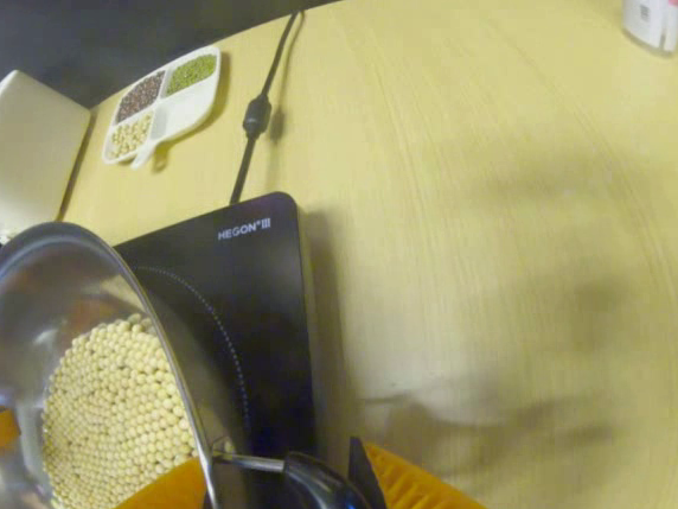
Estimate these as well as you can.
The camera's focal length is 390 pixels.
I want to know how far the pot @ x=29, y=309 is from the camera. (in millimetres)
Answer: 210
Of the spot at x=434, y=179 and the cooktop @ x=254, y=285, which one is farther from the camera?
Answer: spot at x=434, y=179
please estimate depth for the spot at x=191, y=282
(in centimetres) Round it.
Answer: 20
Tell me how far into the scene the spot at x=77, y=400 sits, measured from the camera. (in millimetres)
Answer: 204
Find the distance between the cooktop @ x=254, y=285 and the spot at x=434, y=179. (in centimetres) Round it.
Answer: 14
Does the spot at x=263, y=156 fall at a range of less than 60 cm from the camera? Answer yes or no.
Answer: Yes
